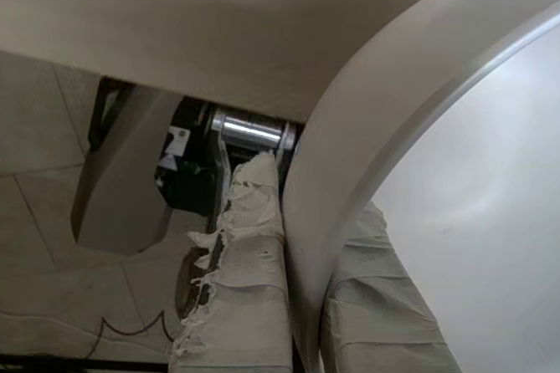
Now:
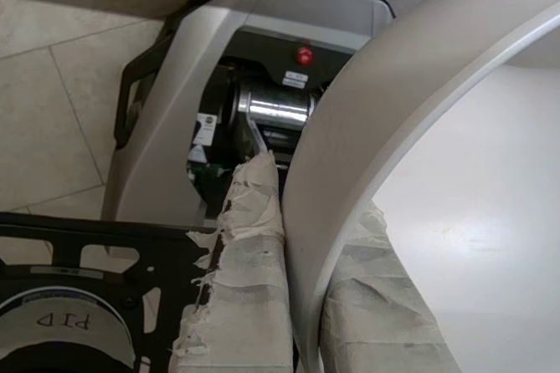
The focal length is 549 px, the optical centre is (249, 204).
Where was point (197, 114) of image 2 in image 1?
[170, 127]
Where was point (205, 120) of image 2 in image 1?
[178, 132]
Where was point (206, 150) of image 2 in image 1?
[177, 159]
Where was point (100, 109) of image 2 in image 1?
[88, 96]
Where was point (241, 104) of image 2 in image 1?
[216, 120]
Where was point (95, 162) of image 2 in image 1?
[80, 144]
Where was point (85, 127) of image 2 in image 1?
[72, 111]
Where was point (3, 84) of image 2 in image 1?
out of view
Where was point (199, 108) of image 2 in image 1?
[172, 124]
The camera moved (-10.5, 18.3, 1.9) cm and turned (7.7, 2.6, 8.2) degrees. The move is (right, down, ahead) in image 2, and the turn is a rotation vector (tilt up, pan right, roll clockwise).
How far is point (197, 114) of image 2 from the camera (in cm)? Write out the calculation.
In image 1: (170, 127)
Lens distortion: small
Corrected for the turn = (170, 127) rotated by (-7.7, -2.6, -8.2) degrees = (140, 215)
Shift in y = 215 - 114 = 101 px
Pixels from centre = 215 - 204 = 11 px
Depth = (focal length * move down - pixels from centre * move ahead) / shift = (549 * 18.3 - 11 * 1.9) / 101 = (10046.7 - 20.9) / 101 = 10025.8 / 101 = 99.3 cm
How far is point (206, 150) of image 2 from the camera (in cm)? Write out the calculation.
In image 1: (177, 159)
Lens distortion: small
Corrected for the turn = (177, 159) rotated by (-7.7, -2.6, -8.2) degrees = (151, 245)
Shift in y = 245 - 150 = 95 px
Pixels from centre = 245 - 204 = 41 px
Depth = (focal length * move down - pixels from centre * move ahead) / shift = (549 * 18.3 - 41 * 1.9) / 95 = (10046.7 - 77.9) / 95 = 9968.8 / 95 = 104.9 cm
